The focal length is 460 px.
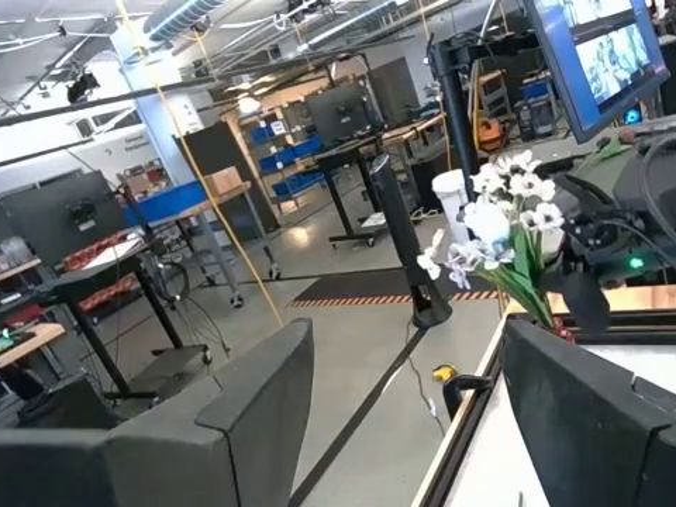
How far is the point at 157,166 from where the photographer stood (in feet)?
19.892

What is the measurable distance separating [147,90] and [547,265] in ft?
20.053

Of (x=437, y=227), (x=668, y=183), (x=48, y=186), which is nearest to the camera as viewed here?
(x=668, y=183)

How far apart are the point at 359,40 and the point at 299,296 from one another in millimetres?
3506

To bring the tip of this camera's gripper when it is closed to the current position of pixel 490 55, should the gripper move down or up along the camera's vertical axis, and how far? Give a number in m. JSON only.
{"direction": "up", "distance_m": 0.477}

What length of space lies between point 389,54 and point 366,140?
1.967 meters

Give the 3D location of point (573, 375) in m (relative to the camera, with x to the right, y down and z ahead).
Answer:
(0.039, 0.020, 0.072)

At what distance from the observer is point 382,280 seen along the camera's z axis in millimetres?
3464

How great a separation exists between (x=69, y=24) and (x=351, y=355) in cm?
469.9

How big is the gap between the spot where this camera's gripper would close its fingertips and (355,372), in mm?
2463

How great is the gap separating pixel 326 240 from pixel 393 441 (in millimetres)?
3314

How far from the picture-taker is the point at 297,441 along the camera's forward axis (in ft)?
0.304

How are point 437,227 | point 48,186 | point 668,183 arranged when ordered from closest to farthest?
point 668,183 < point 48,186 < point 437,227

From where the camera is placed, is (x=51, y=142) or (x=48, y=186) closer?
(x=48, y=186)

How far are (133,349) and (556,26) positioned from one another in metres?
3.889

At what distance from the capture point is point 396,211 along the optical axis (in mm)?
2492

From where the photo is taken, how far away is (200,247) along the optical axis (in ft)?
16.665

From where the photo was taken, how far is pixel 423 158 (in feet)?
14.791

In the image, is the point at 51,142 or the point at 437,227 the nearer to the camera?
the point at 437,227

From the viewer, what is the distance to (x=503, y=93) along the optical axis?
4853mm

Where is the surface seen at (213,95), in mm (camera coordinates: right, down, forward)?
(-1583, -2026, 5949)

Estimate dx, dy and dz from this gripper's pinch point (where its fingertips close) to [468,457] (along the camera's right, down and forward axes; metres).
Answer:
(0.158, 0.254, 0.490)

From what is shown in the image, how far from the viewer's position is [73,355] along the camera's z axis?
263.0 cm

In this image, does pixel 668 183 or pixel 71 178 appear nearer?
pixel 668 183

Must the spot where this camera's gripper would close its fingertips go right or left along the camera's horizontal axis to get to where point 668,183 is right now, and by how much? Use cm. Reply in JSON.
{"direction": "right", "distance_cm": 27.9}

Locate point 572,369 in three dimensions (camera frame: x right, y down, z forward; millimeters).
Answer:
(40, 20, 74)

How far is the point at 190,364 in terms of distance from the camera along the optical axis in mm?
3261
